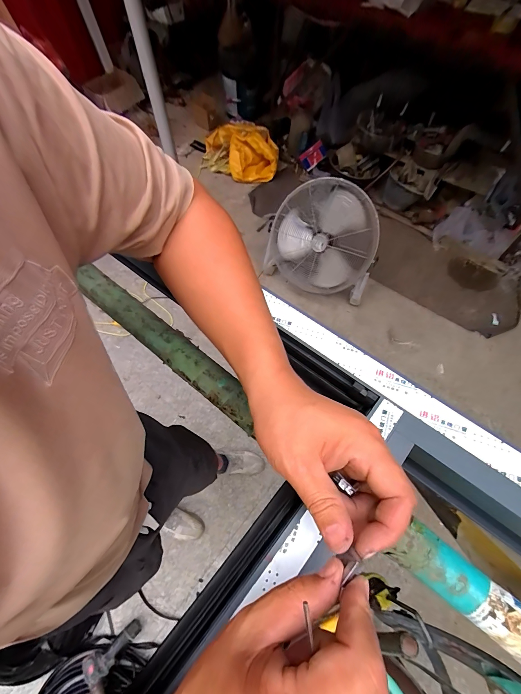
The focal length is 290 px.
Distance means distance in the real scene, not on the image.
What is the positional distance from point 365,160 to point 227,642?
8.517 feet

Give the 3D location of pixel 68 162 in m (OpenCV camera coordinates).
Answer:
(-0.138, -0.128, 0.226)

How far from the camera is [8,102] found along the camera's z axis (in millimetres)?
191

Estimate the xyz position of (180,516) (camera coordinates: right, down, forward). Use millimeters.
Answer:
(-345, 751, 1180)

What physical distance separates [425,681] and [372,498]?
1.253m

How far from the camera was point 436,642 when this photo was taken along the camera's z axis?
1.347 feet

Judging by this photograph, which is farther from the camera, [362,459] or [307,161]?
[307,161]

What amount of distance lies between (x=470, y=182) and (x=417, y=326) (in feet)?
3.371

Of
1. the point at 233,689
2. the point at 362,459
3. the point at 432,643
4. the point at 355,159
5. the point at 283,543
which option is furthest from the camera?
the point at 355,159

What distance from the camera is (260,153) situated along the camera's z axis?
7.518 feet

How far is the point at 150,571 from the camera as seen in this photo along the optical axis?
0.724 m

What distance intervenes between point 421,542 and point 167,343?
40.4 centimetres

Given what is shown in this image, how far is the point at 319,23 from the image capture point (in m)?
1.940

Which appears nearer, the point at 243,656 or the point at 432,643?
the point at 243,656

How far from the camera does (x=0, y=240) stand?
0.627ft

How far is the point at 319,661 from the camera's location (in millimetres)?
122

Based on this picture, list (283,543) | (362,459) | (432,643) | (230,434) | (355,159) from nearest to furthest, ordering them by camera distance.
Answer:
(362,459)
(283,543)
(432,643)
(230,434)
(355,159)

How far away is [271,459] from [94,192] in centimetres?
25.4

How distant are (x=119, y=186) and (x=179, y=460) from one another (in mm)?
572

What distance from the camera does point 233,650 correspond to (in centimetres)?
14.1

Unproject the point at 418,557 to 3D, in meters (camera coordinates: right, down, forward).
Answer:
(0.172, 0.231, 0.289)

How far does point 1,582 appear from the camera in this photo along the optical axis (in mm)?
205

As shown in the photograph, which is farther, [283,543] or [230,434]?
[230,434]
